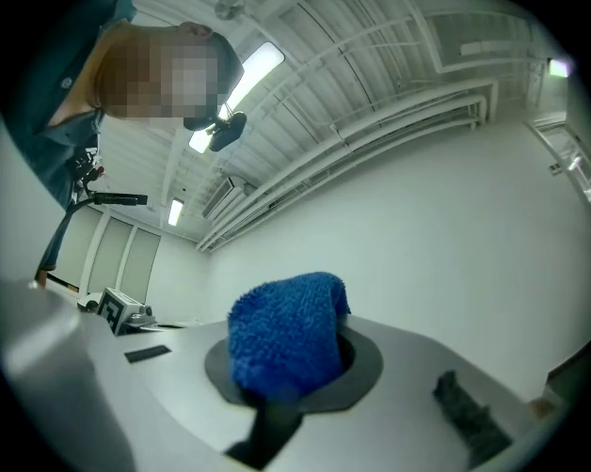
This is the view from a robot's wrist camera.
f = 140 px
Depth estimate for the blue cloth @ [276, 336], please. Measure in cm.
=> Approximately 6 centimeters
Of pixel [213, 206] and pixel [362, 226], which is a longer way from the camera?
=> Pixel [213, 206]
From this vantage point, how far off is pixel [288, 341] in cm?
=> Approximately 6 centimeters
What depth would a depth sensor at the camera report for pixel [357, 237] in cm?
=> Approximately 125 centimeters
